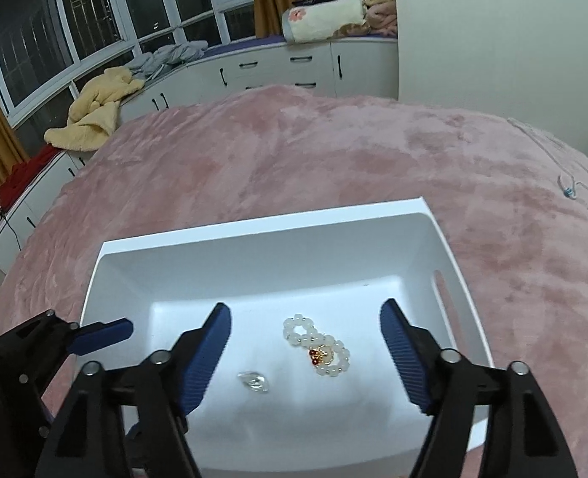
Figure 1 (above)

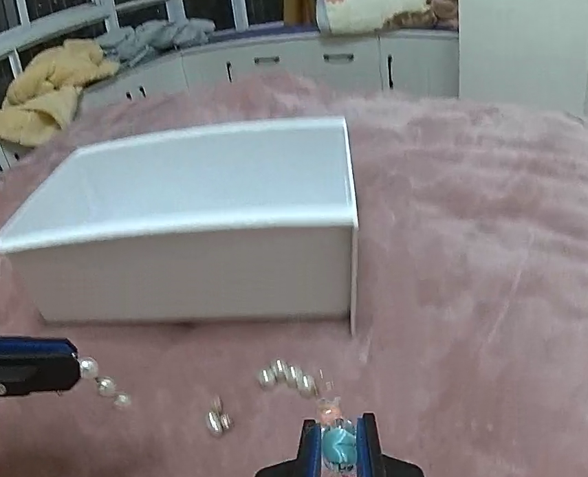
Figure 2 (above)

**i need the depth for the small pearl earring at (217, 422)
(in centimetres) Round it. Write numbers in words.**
Twenty-five centimetres.

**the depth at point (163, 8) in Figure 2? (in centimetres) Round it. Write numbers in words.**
Two hundred fifty-five centimetres.

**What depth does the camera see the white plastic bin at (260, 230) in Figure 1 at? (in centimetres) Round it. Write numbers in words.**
Nineteen centimetres.

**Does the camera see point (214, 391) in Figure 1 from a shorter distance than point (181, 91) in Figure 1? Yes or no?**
Yes.

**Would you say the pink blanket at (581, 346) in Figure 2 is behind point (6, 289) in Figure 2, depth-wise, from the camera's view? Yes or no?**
No.

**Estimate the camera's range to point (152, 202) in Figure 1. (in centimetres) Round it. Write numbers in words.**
Thirty-two centimetres.

